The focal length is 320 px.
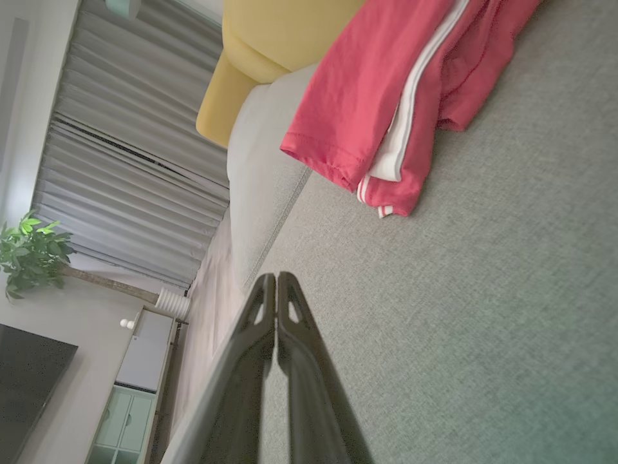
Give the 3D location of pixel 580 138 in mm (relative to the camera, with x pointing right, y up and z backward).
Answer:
(113, 39, -145)

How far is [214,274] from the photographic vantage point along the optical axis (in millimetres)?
2829

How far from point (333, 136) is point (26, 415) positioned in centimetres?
274.0

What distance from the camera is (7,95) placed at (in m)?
2.682

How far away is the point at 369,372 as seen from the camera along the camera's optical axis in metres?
0.182

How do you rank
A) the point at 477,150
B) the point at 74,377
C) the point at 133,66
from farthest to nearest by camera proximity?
the point at 133,66
the point at 74,377
the point at 477,150

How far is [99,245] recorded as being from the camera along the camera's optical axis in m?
3.619

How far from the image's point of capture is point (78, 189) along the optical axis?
333.9cm

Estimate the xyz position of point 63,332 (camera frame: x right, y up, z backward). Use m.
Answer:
(-2.212, -0.896, -2.549)

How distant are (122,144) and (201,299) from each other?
6.209 ft

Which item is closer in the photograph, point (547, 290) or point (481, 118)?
point (547, 290)

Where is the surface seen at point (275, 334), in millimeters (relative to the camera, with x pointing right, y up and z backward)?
(-9, -26, -79)

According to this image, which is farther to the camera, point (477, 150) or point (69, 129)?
point (69, 129)

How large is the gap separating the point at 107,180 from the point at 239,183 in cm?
312.8

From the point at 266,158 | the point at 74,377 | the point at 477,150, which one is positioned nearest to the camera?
the point at 477,150

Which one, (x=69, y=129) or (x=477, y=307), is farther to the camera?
(x=69, y=129)

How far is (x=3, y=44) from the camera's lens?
239.7 cm

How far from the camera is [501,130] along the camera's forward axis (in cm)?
18.0

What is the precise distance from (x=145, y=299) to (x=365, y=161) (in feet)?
11.968

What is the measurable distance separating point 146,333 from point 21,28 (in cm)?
290.6

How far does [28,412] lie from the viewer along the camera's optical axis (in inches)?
70.50

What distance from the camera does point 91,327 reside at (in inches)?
107.92

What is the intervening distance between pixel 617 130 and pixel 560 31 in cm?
7.4
